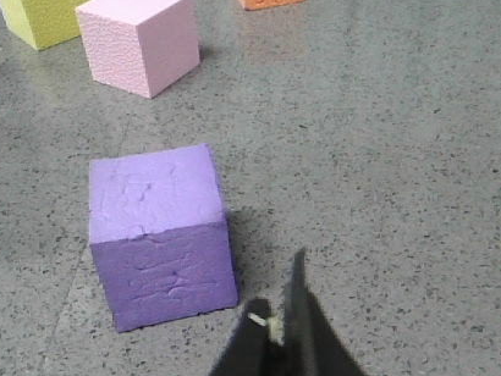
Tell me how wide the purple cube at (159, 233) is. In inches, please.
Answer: 2.3 in
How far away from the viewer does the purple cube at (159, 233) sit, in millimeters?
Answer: 257 mm
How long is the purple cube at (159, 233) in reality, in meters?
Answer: 0.081 m
